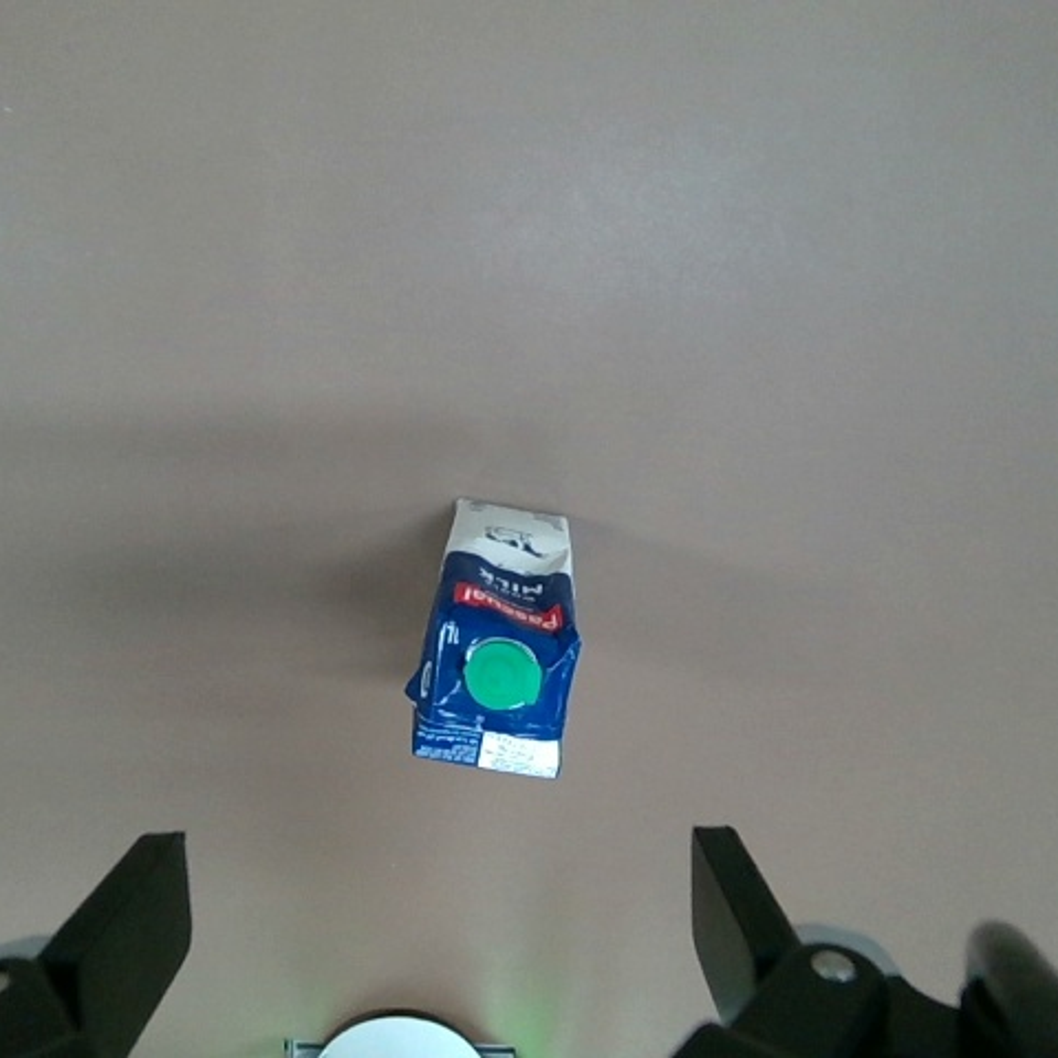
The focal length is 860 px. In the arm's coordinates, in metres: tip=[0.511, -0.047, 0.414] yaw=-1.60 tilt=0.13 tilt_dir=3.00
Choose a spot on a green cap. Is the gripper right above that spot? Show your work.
Green cap: at (503, 671)
Spot straight below the gripper: (483, 469)
Gap right in the image ~ 0.012 m
Gap up in the image ~ -0.058 m
Image right, in the arm's axes = (cos(yaw), sin(yaw)) = (cos(-1.60), sin(-1.60)) = (-0.029, -1.000)
Image up, in the arm's axes = (-sin(yaw), cos(yaw)) = (1.000, -0.029)
Move = gap right * image right + gap up * image up = 0.012 * (-0.029, -1.000) + (-0.058) * (1.000, -0.029) = (-0.058, -0.010) m
Goal = tip + move = (0.511, -0.047) + (-0.058, -0.010) = (0.453, -0.057) m
Length of the move = sqrt((-0.058)**2 + (-0.010)**2) = 0.059 m
Lined up (within 0.02 m)? 0.059 >= 0.02, so no
